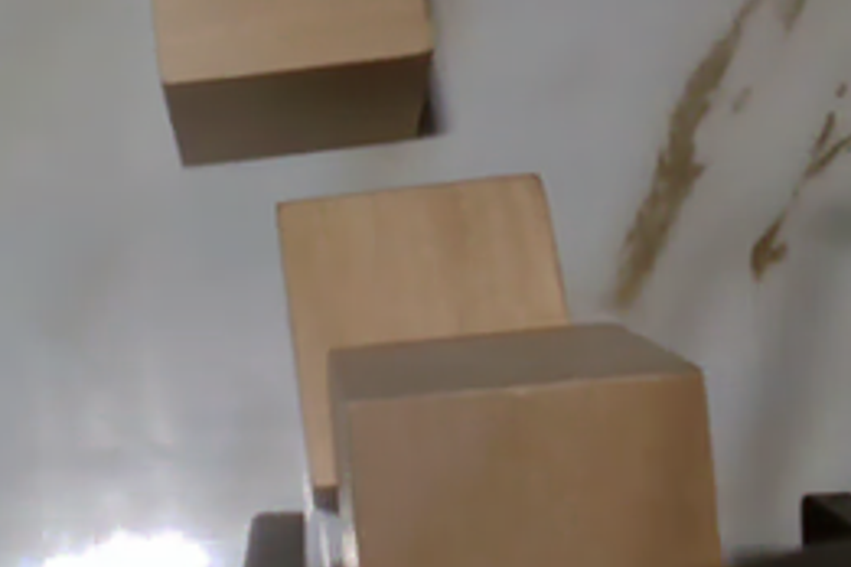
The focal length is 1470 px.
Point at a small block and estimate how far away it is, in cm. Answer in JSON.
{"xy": [526, 438], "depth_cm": 19.9}
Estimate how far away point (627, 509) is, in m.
0.197
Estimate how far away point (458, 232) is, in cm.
25.5
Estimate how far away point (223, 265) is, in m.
0.306
